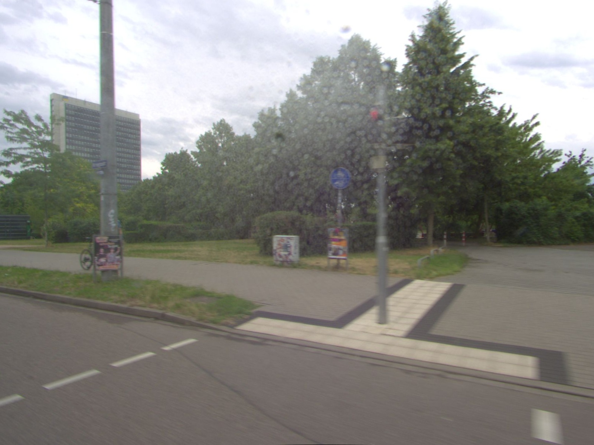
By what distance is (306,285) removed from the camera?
28.4 feet

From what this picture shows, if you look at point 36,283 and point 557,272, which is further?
point 557,272

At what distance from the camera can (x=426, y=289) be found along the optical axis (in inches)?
303

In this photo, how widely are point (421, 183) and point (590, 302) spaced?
11.9m

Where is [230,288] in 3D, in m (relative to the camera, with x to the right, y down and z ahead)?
(-1.47, 1.44, 8.29)

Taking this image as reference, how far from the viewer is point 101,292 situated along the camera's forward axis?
8297 mm

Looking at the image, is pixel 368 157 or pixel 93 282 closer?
pixel 93 282

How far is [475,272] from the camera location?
10585 millimetres

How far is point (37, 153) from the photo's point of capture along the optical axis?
24997mm

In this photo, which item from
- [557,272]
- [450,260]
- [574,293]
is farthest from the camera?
[450,260]

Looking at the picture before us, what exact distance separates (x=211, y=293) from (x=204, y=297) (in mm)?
263

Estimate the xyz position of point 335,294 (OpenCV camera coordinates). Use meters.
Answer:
(0.81, 1.45, 7.57)

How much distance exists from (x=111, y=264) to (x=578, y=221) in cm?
2456

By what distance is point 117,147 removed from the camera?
10.3m

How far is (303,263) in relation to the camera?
40.0 ft

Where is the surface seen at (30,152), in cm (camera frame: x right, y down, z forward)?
(-1681, -422, 2434)

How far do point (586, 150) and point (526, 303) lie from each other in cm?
4248

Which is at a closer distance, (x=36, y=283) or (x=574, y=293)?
(x=574, y=293)

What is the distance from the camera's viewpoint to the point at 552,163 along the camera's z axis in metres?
28.5

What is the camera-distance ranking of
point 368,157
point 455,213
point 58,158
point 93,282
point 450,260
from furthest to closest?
1. point 455,213
2. point 58,158
3. point 368,157
4. point 450,260
5. point 93,282

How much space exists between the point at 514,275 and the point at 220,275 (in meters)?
8.30

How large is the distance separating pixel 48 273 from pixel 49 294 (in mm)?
3101

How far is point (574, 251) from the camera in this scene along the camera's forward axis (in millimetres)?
16819
